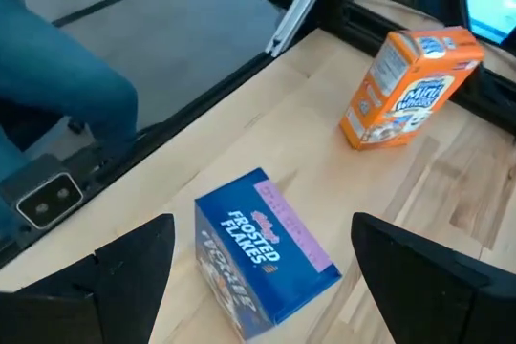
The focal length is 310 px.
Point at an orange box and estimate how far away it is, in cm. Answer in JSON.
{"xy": [427, 60], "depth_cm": 24.9}
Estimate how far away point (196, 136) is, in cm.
33.7
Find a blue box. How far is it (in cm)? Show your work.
Position in the image: (268, 268)
Edge pixels: (210, 193), (295, 311)
Size in pixels = √((295 - 210)² + (311 - 193)²) = 145 px
Real size ≈ 6.9 cm
Depth = focal length × real size / size in pixels = 310 × 6.9 / 145 = 14.8 cm
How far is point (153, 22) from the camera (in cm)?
181.9
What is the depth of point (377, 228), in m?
0.090
